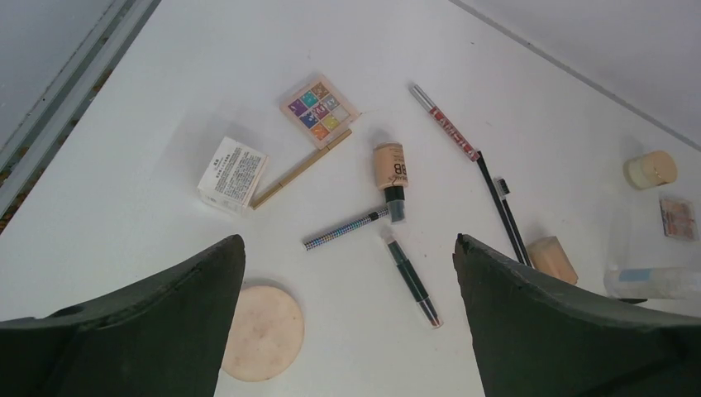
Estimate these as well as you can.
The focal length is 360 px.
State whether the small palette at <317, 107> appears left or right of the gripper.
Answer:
left
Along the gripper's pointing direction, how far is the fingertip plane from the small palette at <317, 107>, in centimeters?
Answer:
28.5 centimeters
